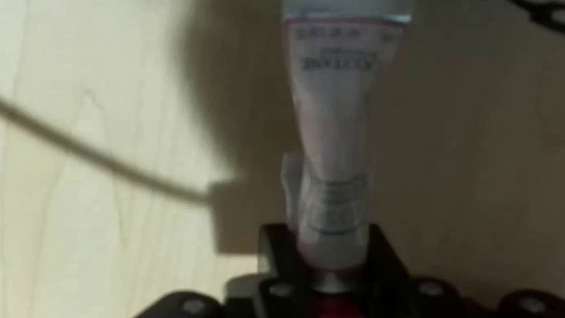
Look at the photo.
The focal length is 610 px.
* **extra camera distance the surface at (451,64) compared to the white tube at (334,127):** 1.4 in
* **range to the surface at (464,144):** 7.4 in
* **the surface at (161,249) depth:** 7.7 in
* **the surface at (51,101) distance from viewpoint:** 6.4 in
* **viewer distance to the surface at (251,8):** 6.2 in
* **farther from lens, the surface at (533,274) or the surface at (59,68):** the surface at (533,274)
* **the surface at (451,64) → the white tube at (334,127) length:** 2.1 in
